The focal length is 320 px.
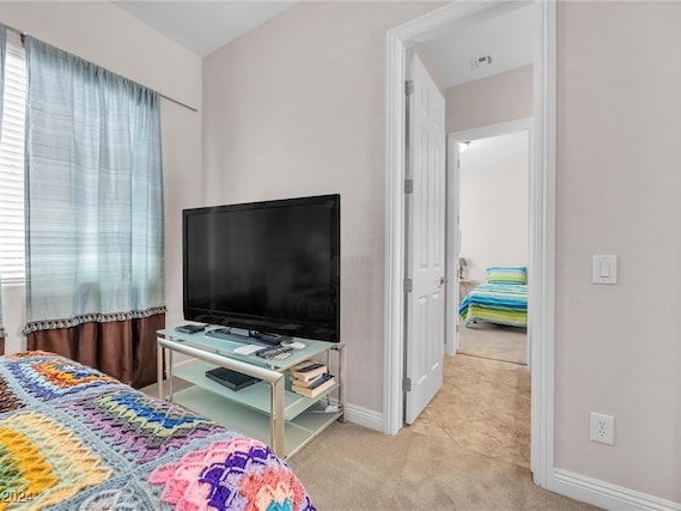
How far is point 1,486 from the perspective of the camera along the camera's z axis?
0.55 metres

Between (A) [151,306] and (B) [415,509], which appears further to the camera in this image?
(A) [151,306]

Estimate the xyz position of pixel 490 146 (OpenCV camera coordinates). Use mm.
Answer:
(2429, -1762, 5123)

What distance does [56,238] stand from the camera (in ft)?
6.71

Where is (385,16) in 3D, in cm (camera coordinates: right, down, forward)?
(27, -143, 191)

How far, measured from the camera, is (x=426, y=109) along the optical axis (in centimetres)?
217

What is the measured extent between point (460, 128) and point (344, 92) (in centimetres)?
170

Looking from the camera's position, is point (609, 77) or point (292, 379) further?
point (292, 379)

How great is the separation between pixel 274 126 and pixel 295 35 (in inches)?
25.3

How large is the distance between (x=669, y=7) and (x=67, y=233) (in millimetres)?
3253

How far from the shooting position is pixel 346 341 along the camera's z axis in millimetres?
2095

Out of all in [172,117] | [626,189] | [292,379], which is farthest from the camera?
[172,117]

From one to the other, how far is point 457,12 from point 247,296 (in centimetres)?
197

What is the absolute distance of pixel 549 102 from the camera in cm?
141

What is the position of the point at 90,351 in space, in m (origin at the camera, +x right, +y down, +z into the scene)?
(-1.68, 0.64, 2.20)

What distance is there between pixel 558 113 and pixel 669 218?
62cm

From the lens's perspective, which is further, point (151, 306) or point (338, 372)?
point (151, 306)

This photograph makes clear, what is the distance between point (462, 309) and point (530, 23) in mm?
3620

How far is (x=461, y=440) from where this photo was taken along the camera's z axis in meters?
1.84

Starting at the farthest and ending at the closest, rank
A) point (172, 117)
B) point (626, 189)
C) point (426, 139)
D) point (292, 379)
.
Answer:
1. point (172, 117)
2. point (426, 139)
3. point (292, 379)
4. point (626, 189)

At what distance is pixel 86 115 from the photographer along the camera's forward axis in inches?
85.8

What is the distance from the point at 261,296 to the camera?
195 centimetres

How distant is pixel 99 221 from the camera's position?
2243 millimetres
